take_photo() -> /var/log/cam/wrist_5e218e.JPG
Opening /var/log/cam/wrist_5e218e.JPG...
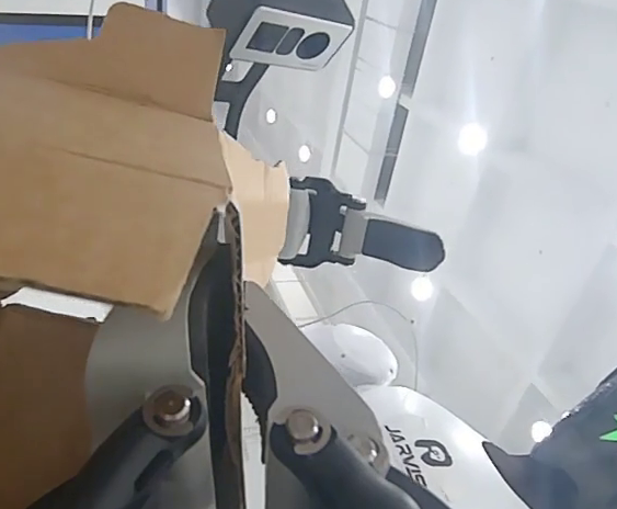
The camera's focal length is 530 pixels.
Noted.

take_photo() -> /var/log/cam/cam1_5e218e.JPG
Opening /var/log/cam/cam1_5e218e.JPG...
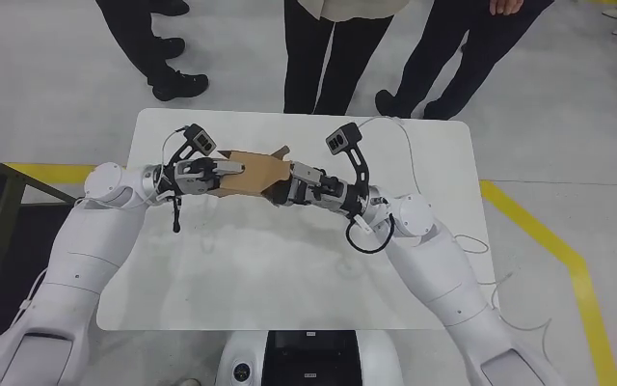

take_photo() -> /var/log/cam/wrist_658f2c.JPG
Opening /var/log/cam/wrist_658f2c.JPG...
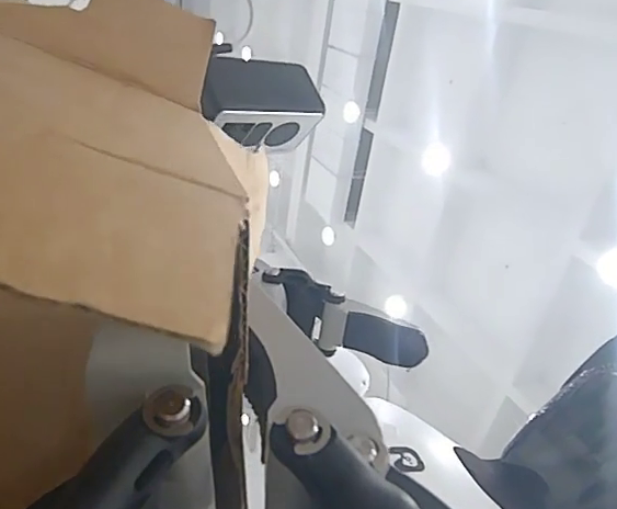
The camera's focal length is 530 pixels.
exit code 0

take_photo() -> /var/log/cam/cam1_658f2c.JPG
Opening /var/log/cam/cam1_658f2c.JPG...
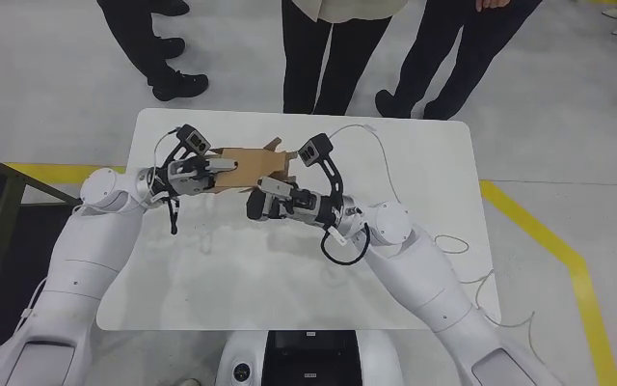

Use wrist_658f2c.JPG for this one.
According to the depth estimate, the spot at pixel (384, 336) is twenty-six centimetres from the camera.
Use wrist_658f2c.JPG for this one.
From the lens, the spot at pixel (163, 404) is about nine centimetres away.
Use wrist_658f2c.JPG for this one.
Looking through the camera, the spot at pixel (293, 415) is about nine centimetres away.
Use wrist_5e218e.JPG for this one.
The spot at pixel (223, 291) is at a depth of twelve centimetres.
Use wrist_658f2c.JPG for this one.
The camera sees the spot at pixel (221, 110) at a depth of twenty-two centimetres.
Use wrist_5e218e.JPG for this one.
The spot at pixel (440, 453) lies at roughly forty-nine centimetres from the camera.
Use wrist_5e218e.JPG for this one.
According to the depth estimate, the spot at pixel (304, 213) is twenty-eight centimetres from the camera.
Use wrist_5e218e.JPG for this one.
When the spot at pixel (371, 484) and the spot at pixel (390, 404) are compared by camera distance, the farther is the spot at pixel (390, 404).
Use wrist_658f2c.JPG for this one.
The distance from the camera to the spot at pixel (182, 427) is eight centimetres.
